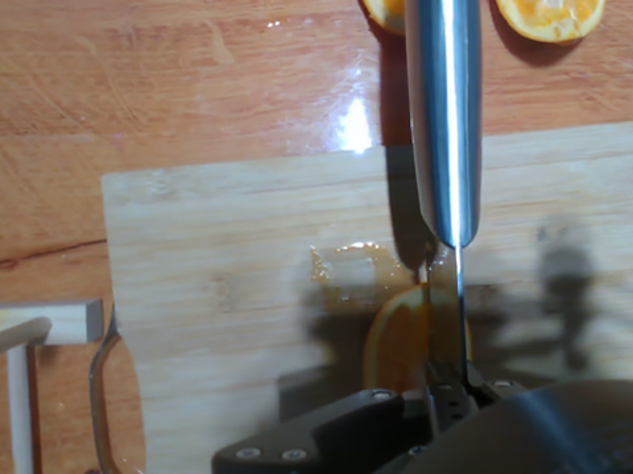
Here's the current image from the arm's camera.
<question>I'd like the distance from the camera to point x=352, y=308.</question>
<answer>294 mm</answer>
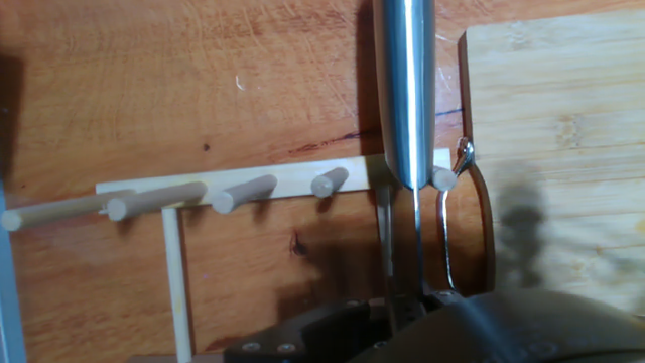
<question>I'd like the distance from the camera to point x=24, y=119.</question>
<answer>299 mm</answer>
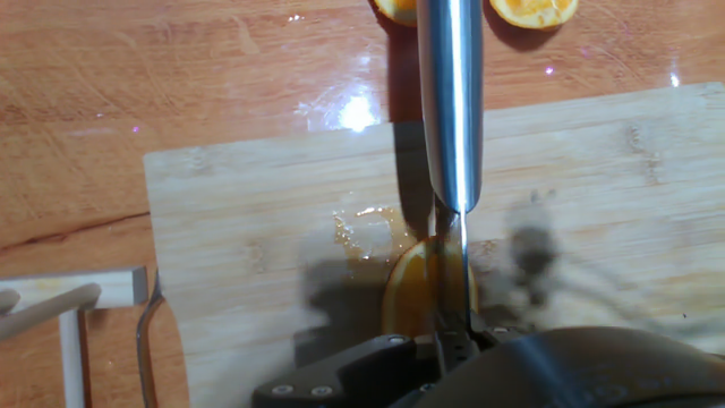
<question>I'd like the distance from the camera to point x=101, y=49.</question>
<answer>292 mm</answer>
